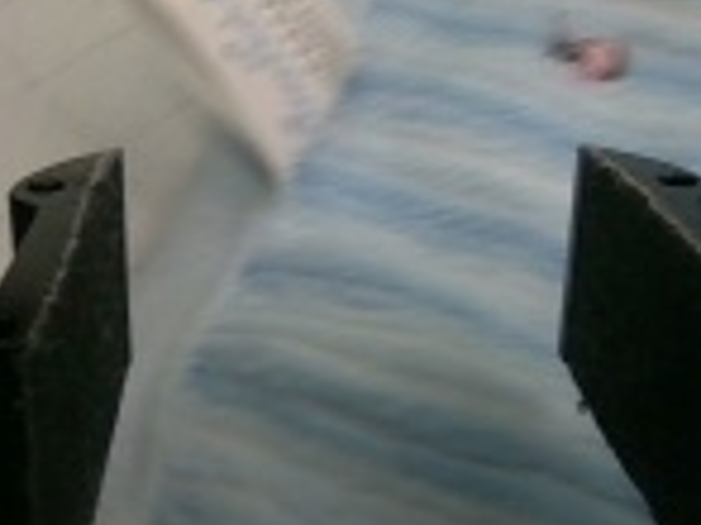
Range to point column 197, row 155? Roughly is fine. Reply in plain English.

Measured from the camera, point column 197, row 155 is 15 cm away.

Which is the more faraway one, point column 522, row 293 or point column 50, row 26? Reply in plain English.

Of point column 522, row 293 and point column 50, row 26, the one farther from the camera is point column 50, row 26.

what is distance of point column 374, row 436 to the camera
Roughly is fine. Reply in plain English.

By my estimate, point column 374, row 436 is 13 cm from the camera.

